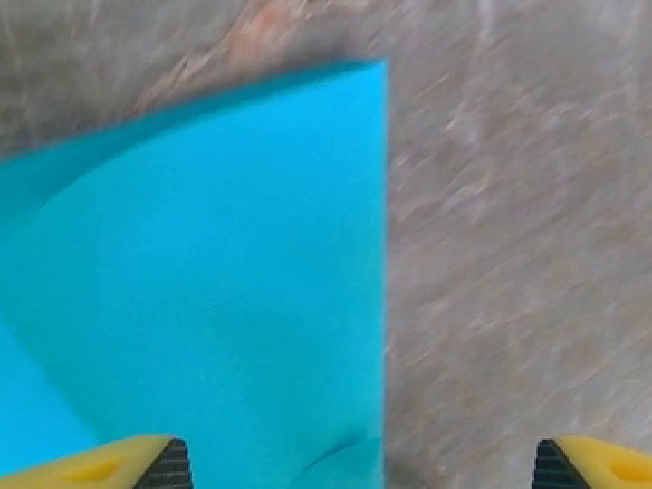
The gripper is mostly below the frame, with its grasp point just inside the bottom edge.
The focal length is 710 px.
how much the gripper must go left-right, up-down and front-back for touching the paper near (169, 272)? No need to be exact. -> 4 cm to the left, 0 cm up and 4 cm forward
